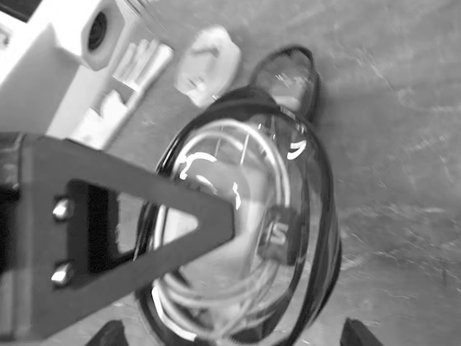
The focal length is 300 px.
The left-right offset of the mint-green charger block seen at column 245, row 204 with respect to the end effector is 0.5 centimeters to the right.
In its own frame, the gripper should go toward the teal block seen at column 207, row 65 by 3.3 centimeters to the left and 2.1 centimeters up.
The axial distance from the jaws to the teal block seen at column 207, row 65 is 34.5 centimeters.
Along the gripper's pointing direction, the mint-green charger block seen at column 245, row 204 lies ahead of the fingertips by 3.6 centimeters.
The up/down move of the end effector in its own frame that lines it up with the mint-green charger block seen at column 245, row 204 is 2.4 centimeters up.
